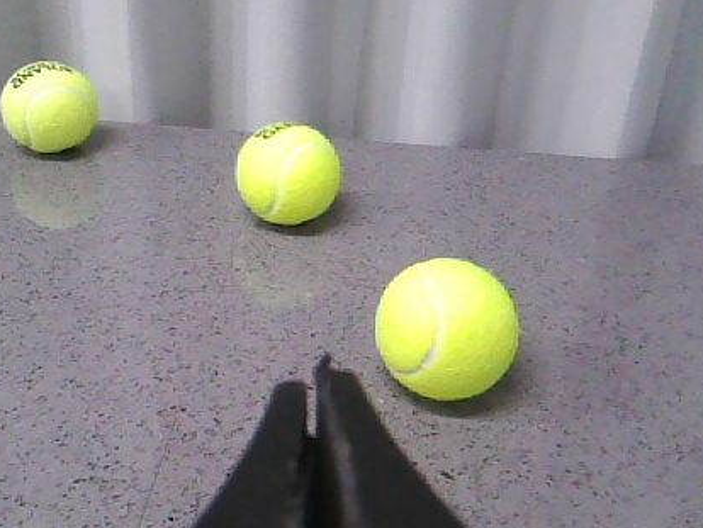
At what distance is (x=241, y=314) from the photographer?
45.5 centimetres

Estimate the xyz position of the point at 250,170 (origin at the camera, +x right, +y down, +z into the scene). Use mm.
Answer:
(-63, -58, 515)

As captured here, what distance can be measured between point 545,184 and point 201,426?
1.173 feet

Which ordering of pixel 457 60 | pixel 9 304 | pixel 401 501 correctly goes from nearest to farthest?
1. pixel 401 501
2. pixel 9 304
3. pixel 457 60

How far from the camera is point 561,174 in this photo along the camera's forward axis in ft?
2.139

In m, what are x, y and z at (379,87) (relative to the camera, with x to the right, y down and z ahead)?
(0.023, -0.145, 0.683)

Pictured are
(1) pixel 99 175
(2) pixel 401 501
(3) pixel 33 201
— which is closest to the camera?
(2) pixel 401 501

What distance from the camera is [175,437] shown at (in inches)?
14.63

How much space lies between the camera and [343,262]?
511 mm

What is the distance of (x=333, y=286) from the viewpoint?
0.487m

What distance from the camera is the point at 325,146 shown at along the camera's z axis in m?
0.521

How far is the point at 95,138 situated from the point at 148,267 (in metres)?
0.202

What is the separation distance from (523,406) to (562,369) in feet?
0.134

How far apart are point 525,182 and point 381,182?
109mm

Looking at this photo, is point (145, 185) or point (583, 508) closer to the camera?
point (583, 508)

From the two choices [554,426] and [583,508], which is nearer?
[583,508]

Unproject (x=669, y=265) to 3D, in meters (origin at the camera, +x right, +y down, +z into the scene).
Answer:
(0.198, 0.000, 0.538)

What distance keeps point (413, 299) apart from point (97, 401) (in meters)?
0.153

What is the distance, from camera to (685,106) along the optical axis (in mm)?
694

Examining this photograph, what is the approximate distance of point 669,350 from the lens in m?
0.459

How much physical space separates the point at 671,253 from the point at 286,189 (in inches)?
9.88

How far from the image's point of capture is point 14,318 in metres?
0.436

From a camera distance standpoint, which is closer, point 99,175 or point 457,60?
point 99,175
